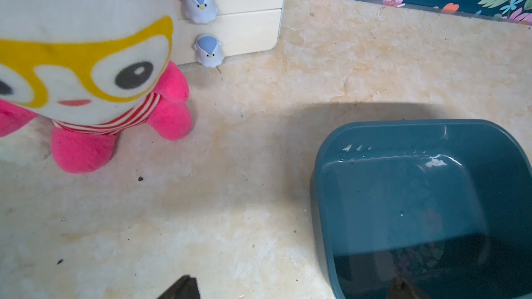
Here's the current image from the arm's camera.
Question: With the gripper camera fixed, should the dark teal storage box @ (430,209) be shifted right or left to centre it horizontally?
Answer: left

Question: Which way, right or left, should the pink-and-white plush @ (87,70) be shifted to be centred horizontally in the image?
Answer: right

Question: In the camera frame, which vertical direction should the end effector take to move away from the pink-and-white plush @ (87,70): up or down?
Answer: down

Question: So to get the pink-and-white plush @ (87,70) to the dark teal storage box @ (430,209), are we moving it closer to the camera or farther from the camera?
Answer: farther

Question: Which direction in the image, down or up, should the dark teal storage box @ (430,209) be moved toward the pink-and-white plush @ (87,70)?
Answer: up

